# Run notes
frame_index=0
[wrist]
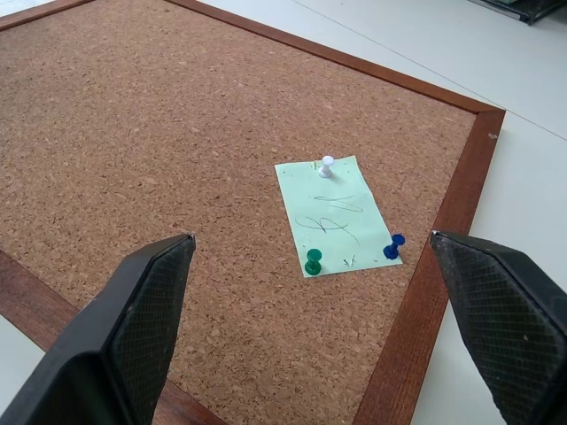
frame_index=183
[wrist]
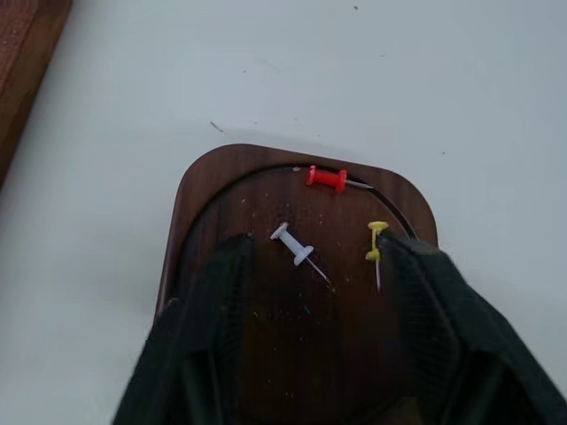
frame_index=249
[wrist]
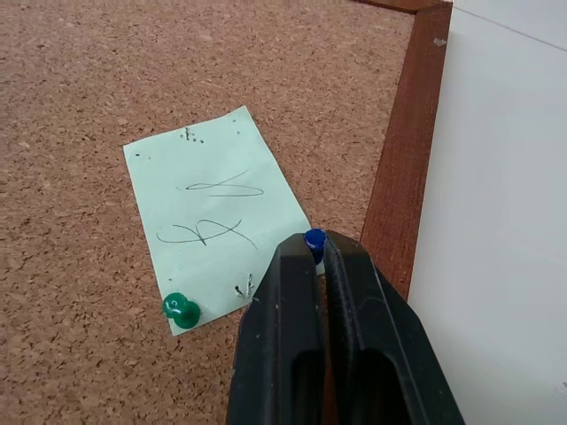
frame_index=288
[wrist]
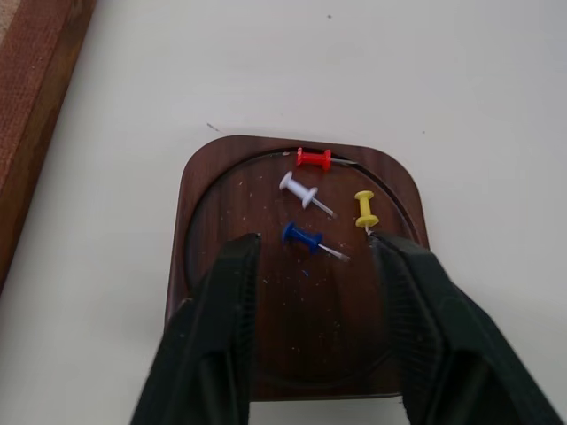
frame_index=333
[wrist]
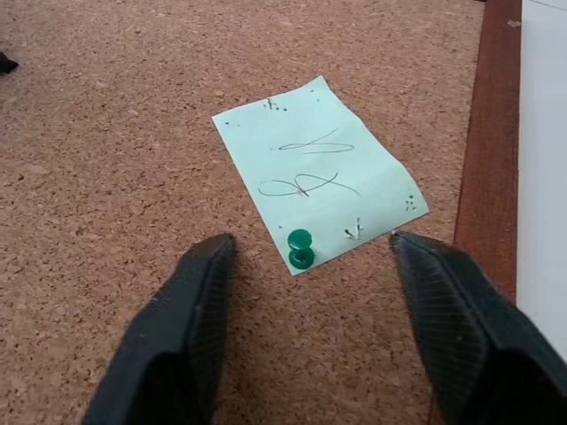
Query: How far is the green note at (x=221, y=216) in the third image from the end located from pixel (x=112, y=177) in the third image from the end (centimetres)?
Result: Roughly 4.3 cm
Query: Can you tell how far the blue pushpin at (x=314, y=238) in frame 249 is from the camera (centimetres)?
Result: Roughly 9.8 cm
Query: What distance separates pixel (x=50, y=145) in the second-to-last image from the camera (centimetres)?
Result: Roughly 13.1 cm
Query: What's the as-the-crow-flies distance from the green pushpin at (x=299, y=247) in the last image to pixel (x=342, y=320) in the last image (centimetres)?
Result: Roughly 2.3 cm
